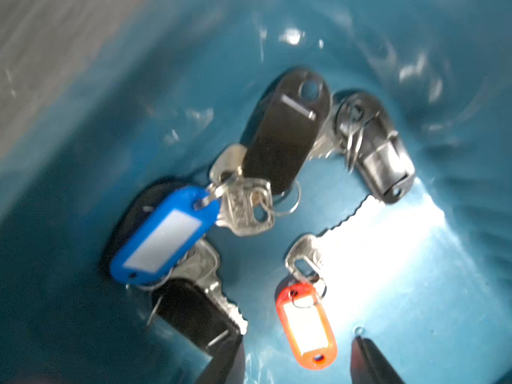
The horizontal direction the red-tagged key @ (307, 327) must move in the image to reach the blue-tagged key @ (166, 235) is left.
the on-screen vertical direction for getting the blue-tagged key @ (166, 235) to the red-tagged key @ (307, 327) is down
